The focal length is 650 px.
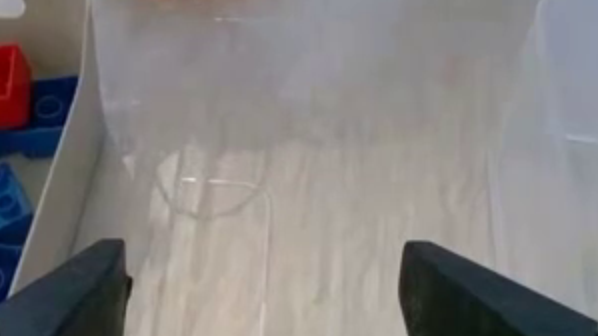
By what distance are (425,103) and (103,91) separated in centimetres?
16.4

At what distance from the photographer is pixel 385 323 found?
271mm

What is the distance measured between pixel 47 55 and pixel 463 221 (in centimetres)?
20.5

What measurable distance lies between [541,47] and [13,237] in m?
0.23

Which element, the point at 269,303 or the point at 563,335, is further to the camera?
the point at 269,303

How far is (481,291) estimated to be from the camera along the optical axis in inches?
3.51

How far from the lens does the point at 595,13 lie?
276 mm

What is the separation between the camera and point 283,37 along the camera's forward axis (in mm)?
357

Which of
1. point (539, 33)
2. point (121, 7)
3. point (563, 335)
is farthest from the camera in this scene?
point (121, 7)

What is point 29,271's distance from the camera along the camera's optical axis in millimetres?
215

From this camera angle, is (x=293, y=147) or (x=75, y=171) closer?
(x=75, y=171)

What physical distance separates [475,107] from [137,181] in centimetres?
17.0

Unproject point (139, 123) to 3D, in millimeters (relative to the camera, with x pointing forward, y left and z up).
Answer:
(317, 81, 23)

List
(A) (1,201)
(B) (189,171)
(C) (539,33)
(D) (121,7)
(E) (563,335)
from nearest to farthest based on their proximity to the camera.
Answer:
1. (E) (563,335)
2. (A) (1,201)
3. (C) (539,33)
4. (B) (189,171)
5. (D) (121,7)

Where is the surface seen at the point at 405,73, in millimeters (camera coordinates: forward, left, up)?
(349, -53, 49)

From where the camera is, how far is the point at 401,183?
31.1cm

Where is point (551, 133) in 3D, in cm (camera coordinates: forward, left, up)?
(33.3, -11.7, 1.7)

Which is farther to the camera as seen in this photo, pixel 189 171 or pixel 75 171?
pixel 189 171

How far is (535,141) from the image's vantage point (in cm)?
33.0

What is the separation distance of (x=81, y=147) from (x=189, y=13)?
0.13 meters

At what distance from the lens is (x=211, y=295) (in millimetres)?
271

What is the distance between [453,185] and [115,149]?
0.524 ft

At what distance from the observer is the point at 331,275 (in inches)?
11.07
